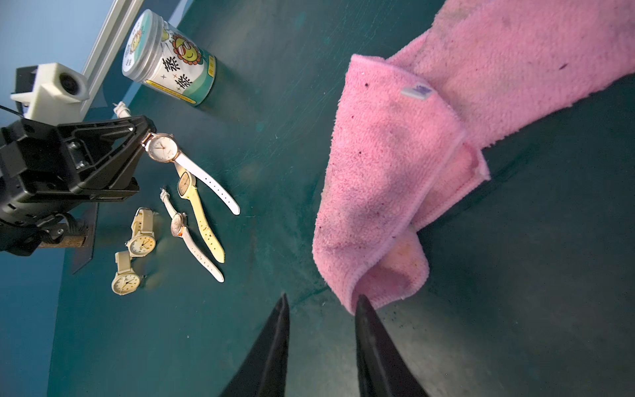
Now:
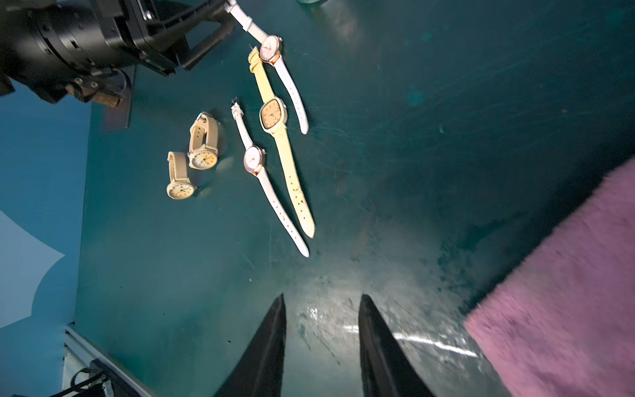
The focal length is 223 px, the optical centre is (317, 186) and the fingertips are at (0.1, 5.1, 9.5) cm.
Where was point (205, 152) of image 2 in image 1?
[142, 237]
